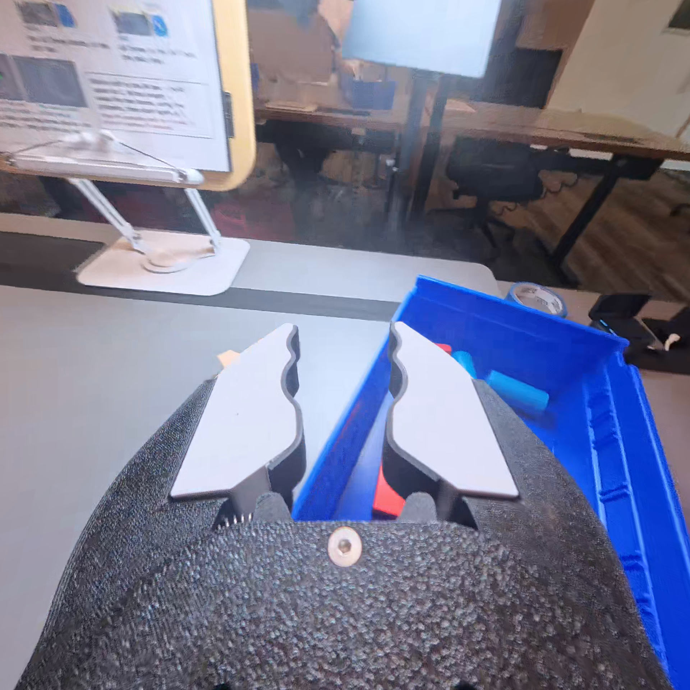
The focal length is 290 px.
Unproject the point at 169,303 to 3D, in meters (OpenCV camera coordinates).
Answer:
(-0.254, -0.060, 0.419)

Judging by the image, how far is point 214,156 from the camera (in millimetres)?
333

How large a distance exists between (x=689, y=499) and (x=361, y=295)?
1.489 ft

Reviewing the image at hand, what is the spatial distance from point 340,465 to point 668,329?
0.631 metres

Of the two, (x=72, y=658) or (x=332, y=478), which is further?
(x=332, y=478)

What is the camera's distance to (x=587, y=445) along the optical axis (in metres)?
0.265

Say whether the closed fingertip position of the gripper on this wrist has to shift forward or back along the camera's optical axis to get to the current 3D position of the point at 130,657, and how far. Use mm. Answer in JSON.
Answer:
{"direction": "back", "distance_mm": 106}

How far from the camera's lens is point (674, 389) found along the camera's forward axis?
423 mm

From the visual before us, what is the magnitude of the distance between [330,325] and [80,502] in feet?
1.018

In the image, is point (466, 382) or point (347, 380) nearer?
point (466, 382)

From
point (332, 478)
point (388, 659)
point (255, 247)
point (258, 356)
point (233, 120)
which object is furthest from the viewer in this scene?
point (255, 247)

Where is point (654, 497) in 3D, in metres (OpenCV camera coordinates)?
(0.206, 0.102, 0.192)

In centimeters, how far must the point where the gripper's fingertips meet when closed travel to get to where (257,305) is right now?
31.6

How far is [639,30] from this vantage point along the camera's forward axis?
2951 millimetres

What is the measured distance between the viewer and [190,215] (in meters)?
1.836

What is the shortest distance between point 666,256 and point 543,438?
2962mm

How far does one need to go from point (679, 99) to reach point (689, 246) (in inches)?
95.95

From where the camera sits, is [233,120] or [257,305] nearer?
[233,120]

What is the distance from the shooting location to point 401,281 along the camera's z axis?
1.623ft

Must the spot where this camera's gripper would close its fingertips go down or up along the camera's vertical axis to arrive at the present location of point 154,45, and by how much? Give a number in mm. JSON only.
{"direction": "up", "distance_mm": 288}

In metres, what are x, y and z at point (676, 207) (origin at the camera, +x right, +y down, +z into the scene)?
(3.154, -1.304, 2.754)

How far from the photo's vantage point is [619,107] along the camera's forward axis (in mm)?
3378

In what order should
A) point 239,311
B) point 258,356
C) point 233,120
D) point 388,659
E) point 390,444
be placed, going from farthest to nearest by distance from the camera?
1. point 239,311
2. point 233,120
3. point 258,356
4. point 390,444
5. point 388,659

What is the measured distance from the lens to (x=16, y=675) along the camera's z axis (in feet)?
0.603

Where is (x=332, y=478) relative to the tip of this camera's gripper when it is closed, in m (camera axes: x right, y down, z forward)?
(-0.009, 0.109, 0.075)

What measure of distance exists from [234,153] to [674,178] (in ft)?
18.321

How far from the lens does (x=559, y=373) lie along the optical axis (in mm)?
327
